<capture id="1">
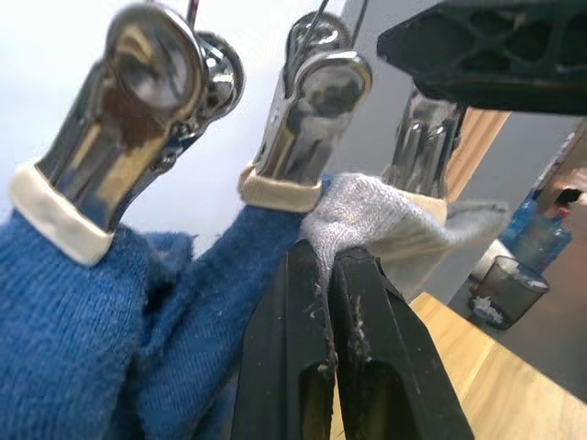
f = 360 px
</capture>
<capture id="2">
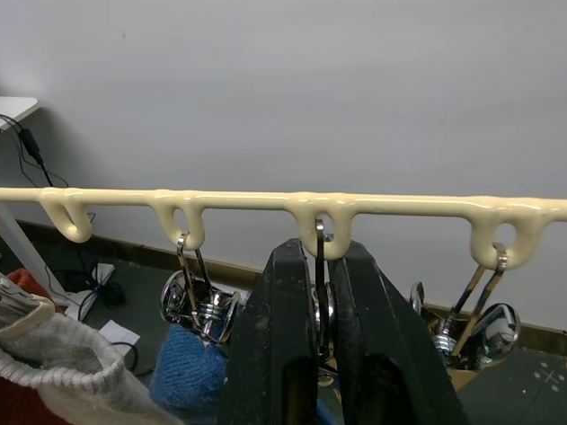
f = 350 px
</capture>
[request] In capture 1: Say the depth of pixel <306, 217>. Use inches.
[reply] 3.6 inches
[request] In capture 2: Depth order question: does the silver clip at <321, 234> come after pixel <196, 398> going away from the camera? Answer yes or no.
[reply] no
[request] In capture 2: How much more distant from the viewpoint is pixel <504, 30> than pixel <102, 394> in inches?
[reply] 13.4 inches
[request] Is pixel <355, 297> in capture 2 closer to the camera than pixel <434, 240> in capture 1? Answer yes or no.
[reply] yes
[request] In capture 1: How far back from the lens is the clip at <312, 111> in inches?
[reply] 3.2 inches
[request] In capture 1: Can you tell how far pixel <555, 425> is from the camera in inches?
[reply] 13.5 inches
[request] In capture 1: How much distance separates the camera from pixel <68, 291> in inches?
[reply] 2.4 inches
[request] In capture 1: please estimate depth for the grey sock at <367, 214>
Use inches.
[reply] 3.3 inches
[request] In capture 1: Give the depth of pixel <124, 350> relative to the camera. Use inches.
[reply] 2.6 inches
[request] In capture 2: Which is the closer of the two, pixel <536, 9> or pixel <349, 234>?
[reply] pixel <349, 234>
